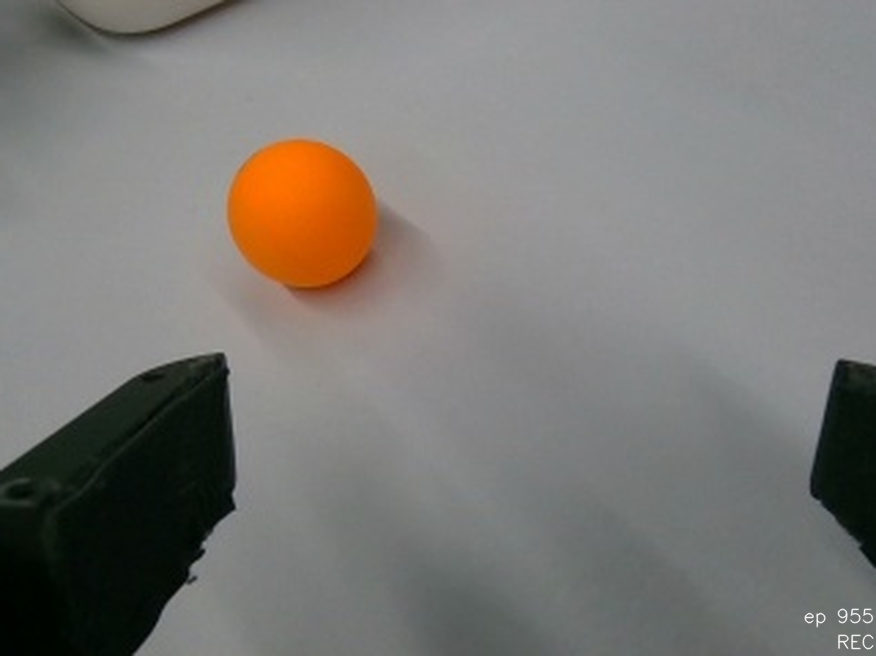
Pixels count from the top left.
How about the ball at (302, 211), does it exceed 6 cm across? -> No
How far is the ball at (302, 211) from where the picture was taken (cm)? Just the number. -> 14.7
